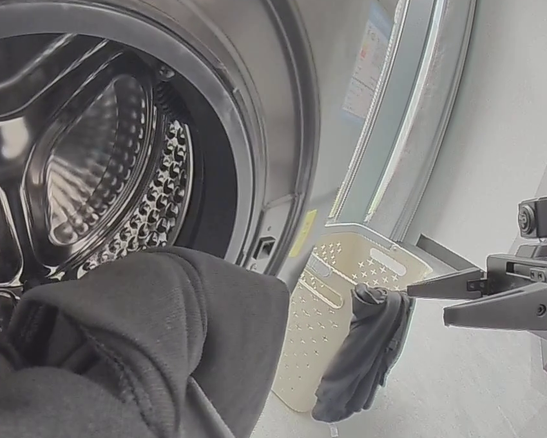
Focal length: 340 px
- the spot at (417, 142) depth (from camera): 1995 millimeters
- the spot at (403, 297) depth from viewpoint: 651 millimeters
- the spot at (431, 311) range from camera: 1570 millimeters
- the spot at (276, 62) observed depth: 228 millimeters
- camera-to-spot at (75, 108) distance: 379 millimeters
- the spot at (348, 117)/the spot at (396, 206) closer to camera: The spot at (348, 117)
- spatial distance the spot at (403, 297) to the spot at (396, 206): 1575 millimeters
